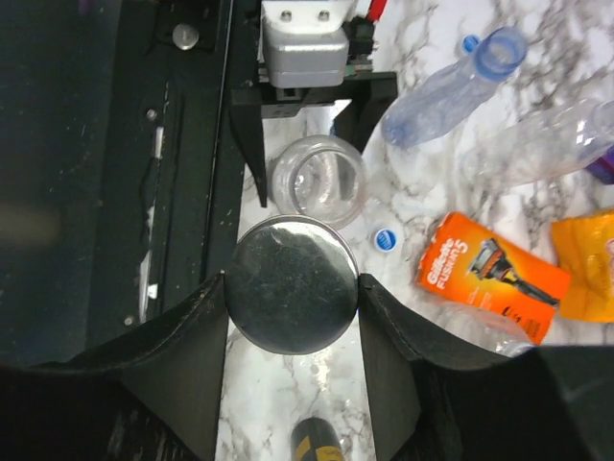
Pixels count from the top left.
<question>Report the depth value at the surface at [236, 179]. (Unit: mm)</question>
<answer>About 457 mm from the camera.</answer>
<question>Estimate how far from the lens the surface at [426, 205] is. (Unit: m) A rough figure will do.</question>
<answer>0.47 m from the camera.</answer>
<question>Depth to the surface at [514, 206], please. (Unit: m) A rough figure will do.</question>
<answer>Estimated at 0.49 m.</answer>
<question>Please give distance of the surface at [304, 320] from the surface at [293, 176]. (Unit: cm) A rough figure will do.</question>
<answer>12 cm or so.</answer>
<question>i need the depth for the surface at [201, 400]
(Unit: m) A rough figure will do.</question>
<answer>That's 0.11 m.</answer>
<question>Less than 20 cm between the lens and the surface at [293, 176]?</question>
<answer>no</answer>
